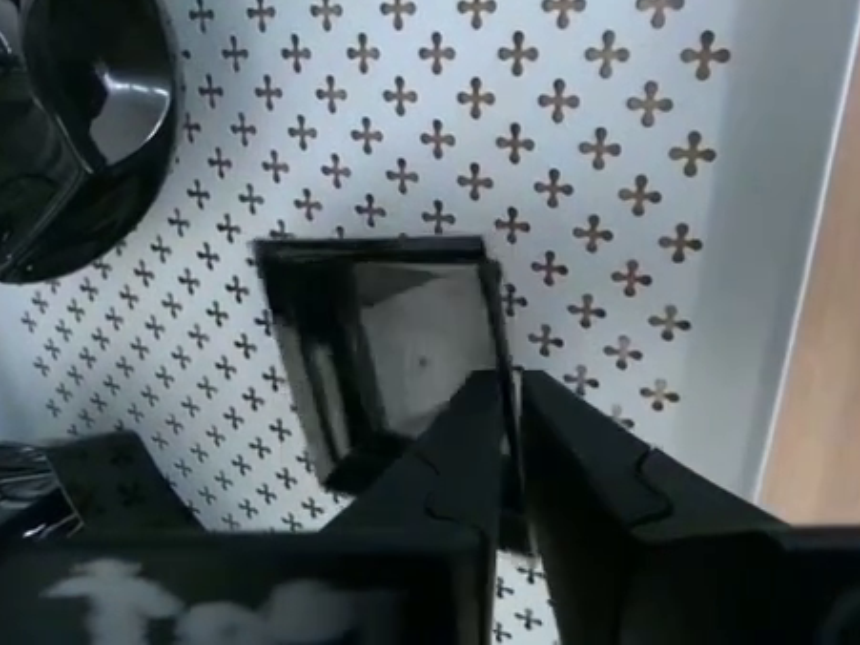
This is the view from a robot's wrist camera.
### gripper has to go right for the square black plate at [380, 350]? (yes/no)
No.

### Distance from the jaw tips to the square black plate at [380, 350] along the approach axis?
1.3 inches.

